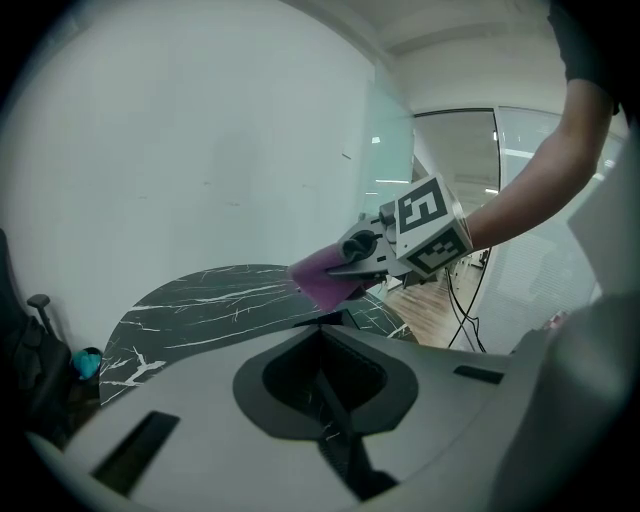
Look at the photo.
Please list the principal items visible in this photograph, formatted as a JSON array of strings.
["black marble-patterned table", "purple object", "hand-held gripper", "cube with black-and-white markers", "human arm", "white wall", "glass partition", "black chair", "cables", "wooden floor"]

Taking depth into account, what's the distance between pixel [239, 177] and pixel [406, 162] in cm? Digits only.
152.5

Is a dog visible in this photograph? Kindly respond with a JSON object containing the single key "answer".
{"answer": "no"}

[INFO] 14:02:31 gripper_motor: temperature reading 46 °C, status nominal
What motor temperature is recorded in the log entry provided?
46 °C

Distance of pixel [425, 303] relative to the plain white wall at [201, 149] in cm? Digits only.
302.3

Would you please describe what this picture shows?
A wide-angle view of an indoor room shows a person's arm extending towards a gripper device with a marker cube, which holds a purple object above a dark, marble-patterned table.

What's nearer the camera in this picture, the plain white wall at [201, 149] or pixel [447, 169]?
plain white wall at [201, 149]

